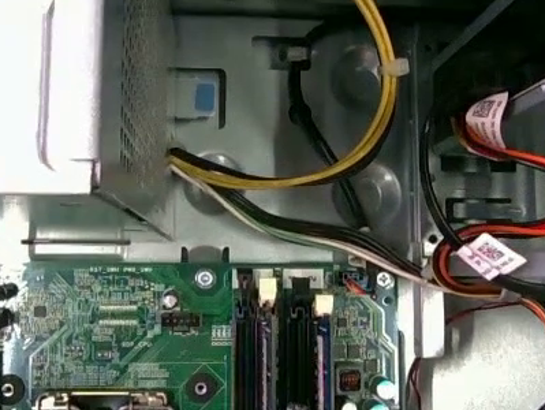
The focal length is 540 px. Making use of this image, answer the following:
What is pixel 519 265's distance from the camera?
15.6 cm

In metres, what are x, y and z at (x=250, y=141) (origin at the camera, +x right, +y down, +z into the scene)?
(-0.010, -0.027, 0.236)

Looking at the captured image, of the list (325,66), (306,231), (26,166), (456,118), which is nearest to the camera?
(26,166)

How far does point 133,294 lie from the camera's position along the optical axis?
21.3 cm

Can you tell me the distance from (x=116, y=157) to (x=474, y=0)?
0.612ft

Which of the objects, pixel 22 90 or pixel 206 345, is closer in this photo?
pixel 22 90

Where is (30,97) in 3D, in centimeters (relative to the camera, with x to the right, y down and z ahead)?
(-3.5, -1.5, 7.7)

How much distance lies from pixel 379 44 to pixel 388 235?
0.096 m

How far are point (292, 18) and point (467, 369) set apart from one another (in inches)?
6.85

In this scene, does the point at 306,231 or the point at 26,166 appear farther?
the point at 306,231

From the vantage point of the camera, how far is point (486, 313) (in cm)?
24.4

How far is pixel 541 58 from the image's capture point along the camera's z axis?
16.3 cm

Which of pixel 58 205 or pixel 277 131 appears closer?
pixel 58 205

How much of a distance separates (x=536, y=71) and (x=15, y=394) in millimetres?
214

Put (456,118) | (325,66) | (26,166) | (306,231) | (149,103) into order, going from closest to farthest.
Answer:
(26,166)
(149,103)
(456,118)
(306,231)
(325,66)

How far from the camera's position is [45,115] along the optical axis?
76 mm

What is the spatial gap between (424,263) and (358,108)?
0.073m

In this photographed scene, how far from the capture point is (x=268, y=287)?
20.5cm

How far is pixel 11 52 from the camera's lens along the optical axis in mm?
77

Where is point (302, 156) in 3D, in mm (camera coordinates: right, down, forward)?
(13, -21, 237)

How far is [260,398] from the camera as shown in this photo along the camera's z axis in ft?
0.683

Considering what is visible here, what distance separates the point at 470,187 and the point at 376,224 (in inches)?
1.71

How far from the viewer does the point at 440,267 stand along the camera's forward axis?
0.203 meters
